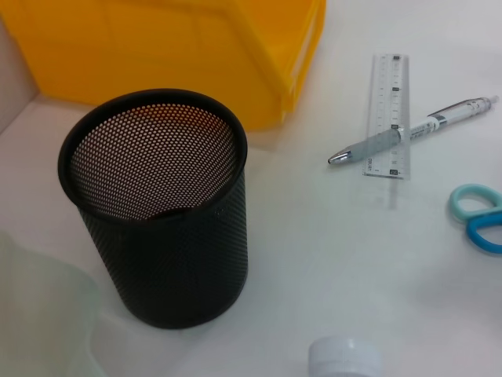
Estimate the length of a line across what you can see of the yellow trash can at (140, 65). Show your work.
Physical size: about 21.2 cm
Edge pixels: (29, 65), (309, 65)
Size in the image = 309 - 29 = 280 px
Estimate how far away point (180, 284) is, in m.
0.23
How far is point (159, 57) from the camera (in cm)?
32.0
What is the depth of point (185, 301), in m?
0.24
